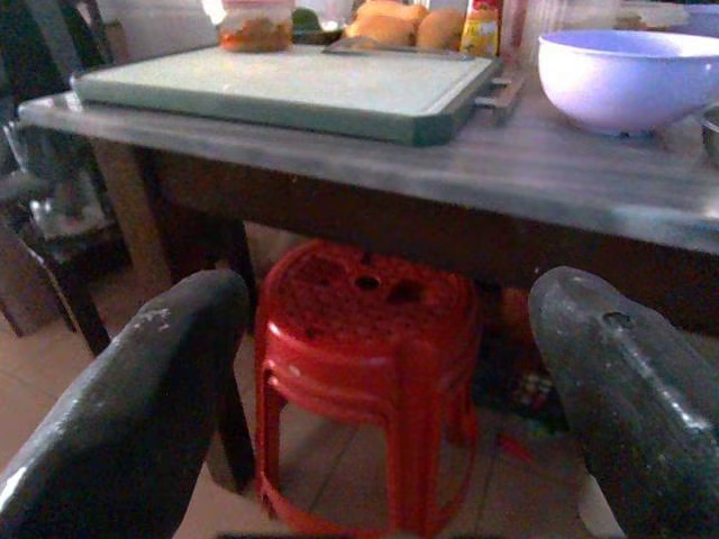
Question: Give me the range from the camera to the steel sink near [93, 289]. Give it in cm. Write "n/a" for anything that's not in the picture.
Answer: n/a

Question: Work out how far the lavender bowl is from the camera's viewpoint. Give it in cm. Write "n/a" for anything that's not in the picture.
Answer: 30.9 cm, roughly.

Question: distance camera pixel [347, 24]
Give it in cm.
Answer: 64.9 cm, roughly.

Question: Could you estimate how far the red stool near [371, 372] is from the camera, in cm? Write "n/a" for anything that's not in the picture.
Answer: Its depth is about 51.2 cm.

